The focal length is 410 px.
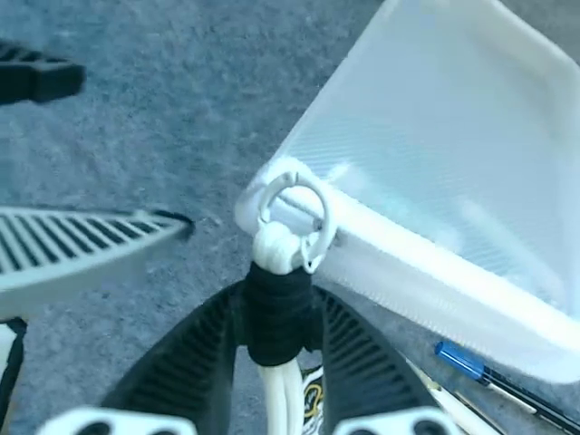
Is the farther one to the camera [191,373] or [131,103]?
[131,103]

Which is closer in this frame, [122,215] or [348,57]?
[122,215]

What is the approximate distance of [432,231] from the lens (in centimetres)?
23.7

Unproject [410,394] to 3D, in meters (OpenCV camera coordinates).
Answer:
(0.022, 0.036, 0.083)

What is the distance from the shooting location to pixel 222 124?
0.240m

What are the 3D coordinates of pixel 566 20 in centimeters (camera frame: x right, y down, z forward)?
(17.3, -12.8, 26.3)

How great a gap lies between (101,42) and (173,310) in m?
0.163

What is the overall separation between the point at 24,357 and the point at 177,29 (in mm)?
203

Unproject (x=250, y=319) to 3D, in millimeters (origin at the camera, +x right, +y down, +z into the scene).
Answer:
(-14, 28, 113)

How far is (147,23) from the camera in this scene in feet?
0.805

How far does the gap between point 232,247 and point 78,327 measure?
0.092 metres

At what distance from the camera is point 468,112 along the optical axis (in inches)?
9.85

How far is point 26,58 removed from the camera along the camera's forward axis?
12.2 centimetres

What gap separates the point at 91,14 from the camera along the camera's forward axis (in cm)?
24.4

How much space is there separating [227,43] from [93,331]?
7.12 inches

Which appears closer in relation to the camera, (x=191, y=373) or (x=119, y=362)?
(x=191, y=373)

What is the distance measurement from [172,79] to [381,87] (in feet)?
0.410

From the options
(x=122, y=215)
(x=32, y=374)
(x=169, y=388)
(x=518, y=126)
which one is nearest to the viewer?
(x=169, y=388)

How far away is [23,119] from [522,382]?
320mm

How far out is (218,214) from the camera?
0.233 metres

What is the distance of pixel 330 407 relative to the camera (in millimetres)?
82

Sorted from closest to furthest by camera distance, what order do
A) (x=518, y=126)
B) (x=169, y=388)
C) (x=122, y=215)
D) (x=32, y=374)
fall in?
(x=169, y=388), (x=122, y=215), (x=32, y=374), (x=518, y=126)

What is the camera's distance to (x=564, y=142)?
0.251 metres
